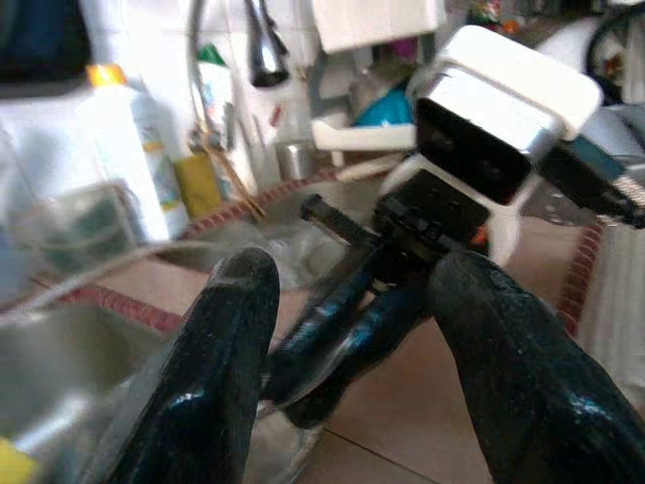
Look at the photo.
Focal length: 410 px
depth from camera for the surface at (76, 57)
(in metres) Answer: 0.493 m
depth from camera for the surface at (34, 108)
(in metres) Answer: 0.498 m
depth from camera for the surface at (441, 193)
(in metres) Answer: 0.159 m
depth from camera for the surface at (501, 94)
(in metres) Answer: 0.117 m
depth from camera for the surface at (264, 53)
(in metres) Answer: 0.491 m
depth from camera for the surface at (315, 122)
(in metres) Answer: 0.791 m
